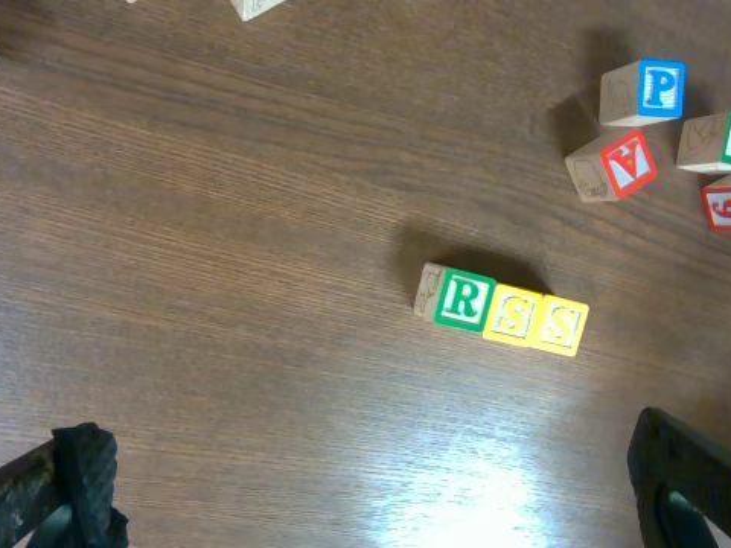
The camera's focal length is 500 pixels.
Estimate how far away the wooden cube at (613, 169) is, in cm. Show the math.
Actual size ≈ 3.7 cm
Edges: (600, 138), (625, 198)
Size in pixels = sqrt((625 - 600)^2 + (198 - 138)^2) = 65 px
Distance from the camera = focal length * actual size / size in pixels = 500 * 3.7 / 65 = 28.5 cm
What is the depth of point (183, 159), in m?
0.249
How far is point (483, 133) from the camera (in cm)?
28.6
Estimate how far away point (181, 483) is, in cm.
26.7
